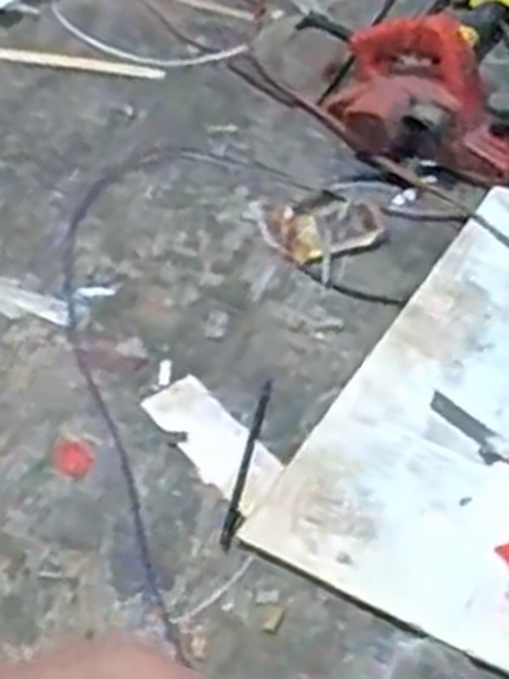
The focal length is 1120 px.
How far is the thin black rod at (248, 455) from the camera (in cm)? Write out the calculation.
Endpoints: (271, 379), (224, 551)
Physical size ≈ 16.3 cm
Apparent size = √((271 − 224)² + (551 − 379)²) = 178 px
Distance = focal length × physical size ÷ apparent size = 1120 × 16.3 ÷ 178 = 102.6 cm
